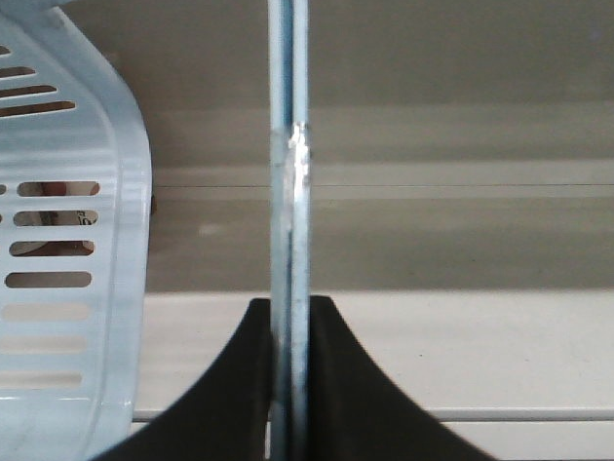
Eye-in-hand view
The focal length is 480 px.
[INFO] the thin pale blue handle at 289,171-to-pixel 38,202 depth gap: 18.5 centimetres
[INFO] estimated depth of pixel 224,285: 46.0 centimetres
[INFO] pixel 135,360 distance from lens: 25.6 centimetres
[INFO] straight-line distance pixel 134,182 to the thin pale blue handle at 289,171: 20.0 centimetres
[INFO] farther target (pixel 452,179, pixel 457,323): Pixel 452,179
[INFO] pixel 134,182 camera range: 27.5 centimetres
